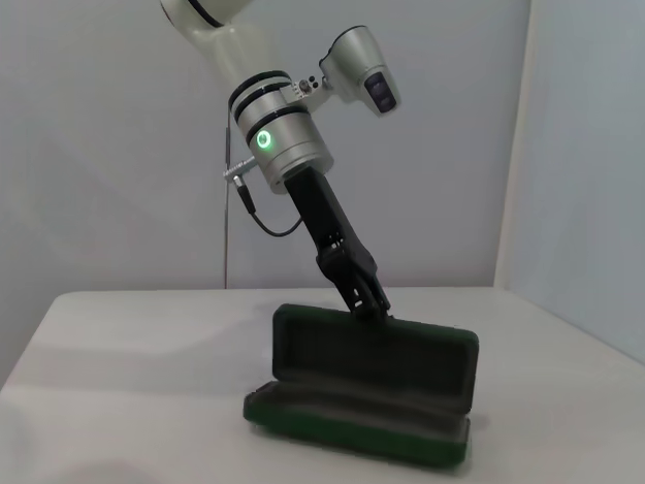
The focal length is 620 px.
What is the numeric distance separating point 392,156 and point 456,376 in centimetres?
40.4

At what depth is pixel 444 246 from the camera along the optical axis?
879mm

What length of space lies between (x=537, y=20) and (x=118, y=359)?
65.3 centimetres

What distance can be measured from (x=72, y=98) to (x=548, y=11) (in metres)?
0.584

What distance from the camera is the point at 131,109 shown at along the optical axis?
0.732 m

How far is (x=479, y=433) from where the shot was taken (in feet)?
1.600

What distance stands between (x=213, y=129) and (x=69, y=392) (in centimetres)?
36.9

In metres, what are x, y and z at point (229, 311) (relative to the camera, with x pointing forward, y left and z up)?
(0.707, 0.105, -0.078)

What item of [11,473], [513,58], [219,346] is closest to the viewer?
[11,473]

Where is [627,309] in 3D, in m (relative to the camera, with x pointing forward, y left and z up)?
(0.655, -0.319, -0.070)

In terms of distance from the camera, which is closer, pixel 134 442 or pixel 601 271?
pixel 134 442

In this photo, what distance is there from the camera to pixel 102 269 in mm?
762

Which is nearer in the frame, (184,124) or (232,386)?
(232,386)

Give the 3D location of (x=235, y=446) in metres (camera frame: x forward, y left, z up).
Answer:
(0.444, 0.061, -0.144)

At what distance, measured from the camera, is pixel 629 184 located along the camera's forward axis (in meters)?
0.657

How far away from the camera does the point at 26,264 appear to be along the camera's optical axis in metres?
0.741

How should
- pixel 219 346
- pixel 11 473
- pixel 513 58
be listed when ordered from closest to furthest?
pixel 11 473
pixel 219 346
pixel 513 58

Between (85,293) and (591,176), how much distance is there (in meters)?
0.597

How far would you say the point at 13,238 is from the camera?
731 millimetres

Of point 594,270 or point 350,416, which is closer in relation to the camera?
point 350,416

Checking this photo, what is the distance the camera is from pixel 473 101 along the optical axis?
0.838 metres

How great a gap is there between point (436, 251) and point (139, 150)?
416 mm

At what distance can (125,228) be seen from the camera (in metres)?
0.760
